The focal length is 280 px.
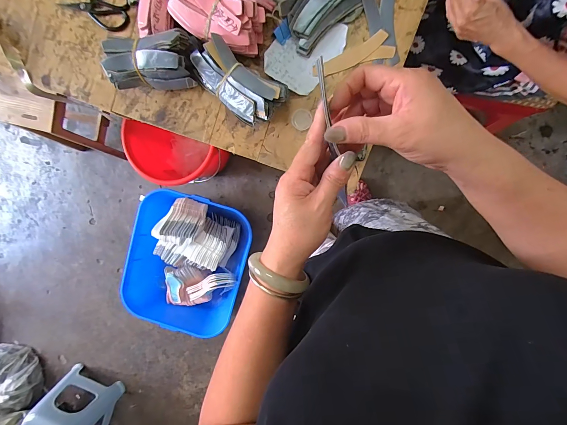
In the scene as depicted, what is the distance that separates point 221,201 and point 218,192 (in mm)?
46

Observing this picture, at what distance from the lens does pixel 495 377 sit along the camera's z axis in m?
0.15

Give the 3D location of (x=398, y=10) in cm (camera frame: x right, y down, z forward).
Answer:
(24.0, -42.3, 58.5)

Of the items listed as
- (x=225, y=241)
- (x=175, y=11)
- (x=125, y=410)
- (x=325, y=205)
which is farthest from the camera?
(x=125, y=410)

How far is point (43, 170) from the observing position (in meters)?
1.41

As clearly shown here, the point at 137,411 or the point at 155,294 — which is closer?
the point at 155,294

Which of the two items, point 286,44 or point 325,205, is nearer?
point 325,205

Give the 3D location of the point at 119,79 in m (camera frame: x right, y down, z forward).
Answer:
(-0.349, -0.284, 0.595)

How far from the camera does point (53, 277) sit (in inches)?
57.33

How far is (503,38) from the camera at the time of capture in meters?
0.49

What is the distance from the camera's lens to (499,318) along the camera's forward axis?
16.7 centimetres

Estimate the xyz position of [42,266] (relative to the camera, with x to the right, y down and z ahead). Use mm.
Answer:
(-1236, 276, 1438)

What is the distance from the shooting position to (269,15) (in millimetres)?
588

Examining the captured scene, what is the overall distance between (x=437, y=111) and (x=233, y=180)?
119.5 centimetres

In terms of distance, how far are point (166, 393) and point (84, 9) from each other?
1.64 meters

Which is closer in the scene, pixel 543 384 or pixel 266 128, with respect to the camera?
pixel 543 384

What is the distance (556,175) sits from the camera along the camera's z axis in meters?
1.22

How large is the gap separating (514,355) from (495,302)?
0.03m

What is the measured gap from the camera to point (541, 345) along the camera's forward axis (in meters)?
0.15

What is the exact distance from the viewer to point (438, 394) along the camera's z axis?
0.498 ft

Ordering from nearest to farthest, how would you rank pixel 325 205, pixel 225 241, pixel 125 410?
pixel 325 205 < pixel 225 241 < pixel 125 410

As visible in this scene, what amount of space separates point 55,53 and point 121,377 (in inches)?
58.97

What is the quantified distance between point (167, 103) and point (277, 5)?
1.043ft
